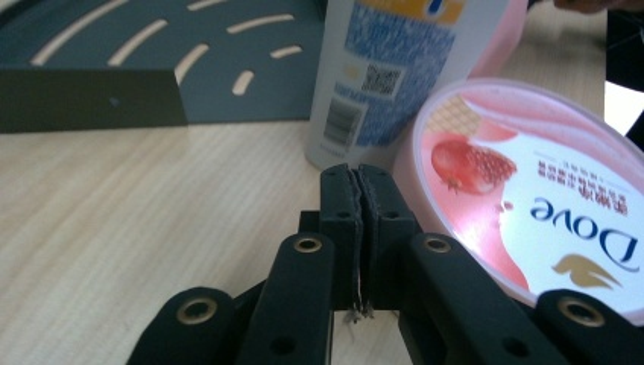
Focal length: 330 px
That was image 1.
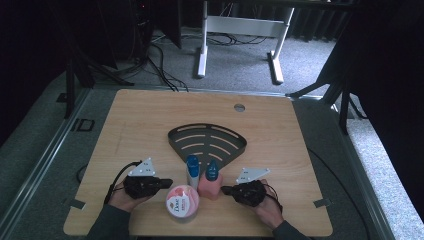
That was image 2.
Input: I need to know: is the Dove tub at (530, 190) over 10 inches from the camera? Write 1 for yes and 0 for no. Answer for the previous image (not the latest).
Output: 0
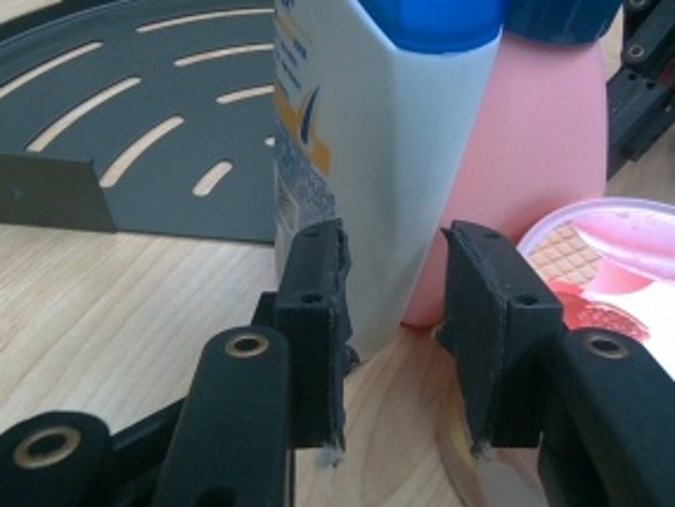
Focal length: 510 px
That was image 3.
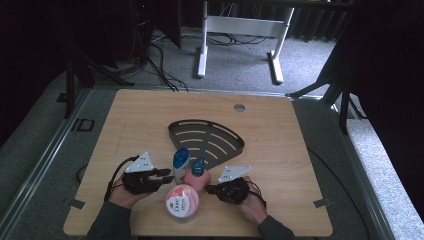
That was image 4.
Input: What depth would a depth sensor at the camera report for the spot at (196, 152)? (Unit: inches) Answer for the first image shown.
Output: 7.0 inches
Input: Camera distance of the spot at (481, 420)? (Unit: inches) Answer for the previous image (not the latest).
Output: 3.2 inches
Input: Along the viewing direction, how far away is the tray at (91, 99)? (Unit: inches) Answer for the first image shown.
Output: 6.3 inches
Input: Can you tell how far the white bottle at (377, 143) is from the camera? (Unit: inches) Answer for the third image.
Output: 3.6 inches
